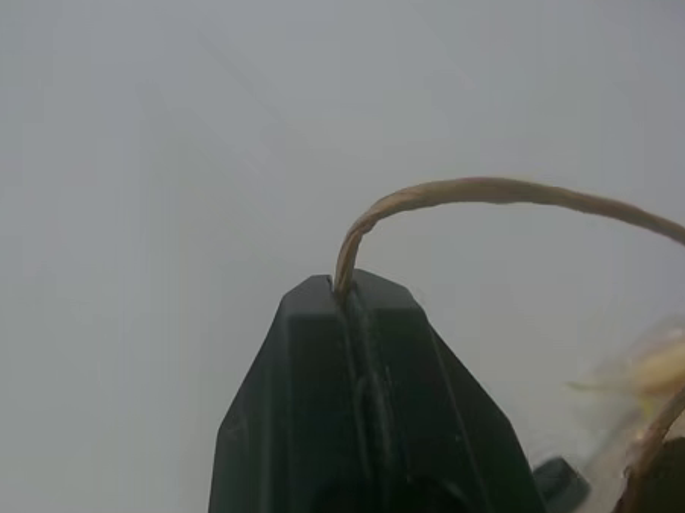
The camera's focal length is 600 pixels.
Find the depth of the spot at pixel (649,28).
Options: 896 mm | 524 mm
896 mm
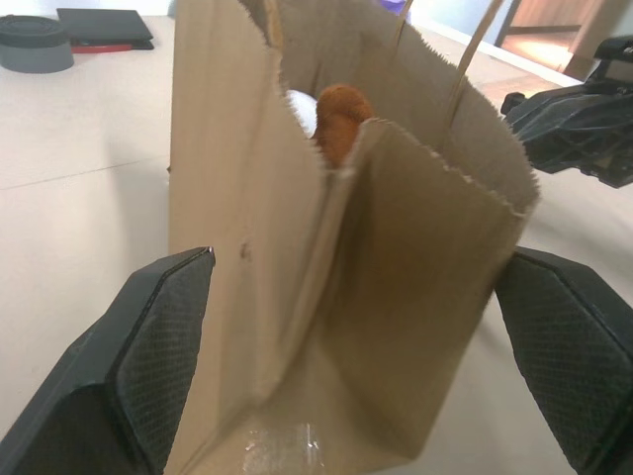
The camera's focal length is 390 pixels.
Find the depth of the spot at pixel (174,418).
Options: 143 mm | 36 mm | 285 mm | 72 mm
72 mm
